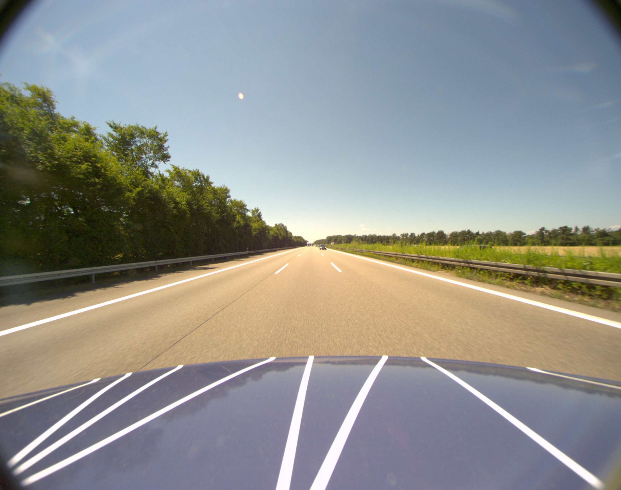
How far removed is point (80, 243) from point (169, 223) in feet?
29.1

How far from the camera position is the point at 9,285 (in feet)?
23.4

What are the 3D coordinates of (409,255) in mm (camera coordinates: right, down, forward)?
(6760, 537, 15066)

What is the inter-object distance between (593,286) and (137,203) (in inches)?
821

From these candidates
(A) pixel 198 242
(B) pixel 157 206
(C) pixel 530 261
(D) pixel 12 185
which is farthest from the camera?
(A) pixel 198 242

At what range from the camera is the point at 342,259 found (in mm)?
21685

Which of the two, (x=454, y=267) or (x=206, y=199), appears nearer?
(x=454, y=267)

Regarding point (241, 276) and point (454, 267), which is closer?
point (454, 267)

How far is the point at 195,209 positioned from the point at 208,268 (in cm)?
738

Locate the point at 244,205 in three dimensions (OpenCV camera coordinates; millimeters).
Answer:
(-11723, -7392, 38046)

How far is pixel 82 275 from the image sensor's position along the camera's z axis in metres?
9.36

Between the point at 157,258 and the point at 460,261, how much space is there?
65.2 ft

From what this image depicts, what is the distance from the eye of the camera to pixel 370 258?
70.9 feet

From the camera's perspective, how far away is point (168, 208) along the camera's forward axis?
58.8 feet

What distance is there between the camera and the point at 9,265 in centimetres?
853

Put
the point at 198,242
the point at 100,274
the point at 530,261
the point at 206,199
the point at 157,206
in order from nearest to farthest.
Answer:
1. the point at 530,261
2. the point at 100,274
3. the point at 157,206
4. the point at 198,242
5. the point at 206,199

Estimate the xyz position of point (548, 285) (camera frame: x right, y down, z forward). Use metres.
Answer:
(6.98, 1.11, 6.44)

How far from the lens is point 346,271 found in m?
12.6

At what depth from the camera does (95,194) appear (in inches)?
437

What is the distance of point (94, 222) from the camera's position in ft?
38.4

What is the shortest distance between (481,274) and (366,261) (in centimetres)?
1029

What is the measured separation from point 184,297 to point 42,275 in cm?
765
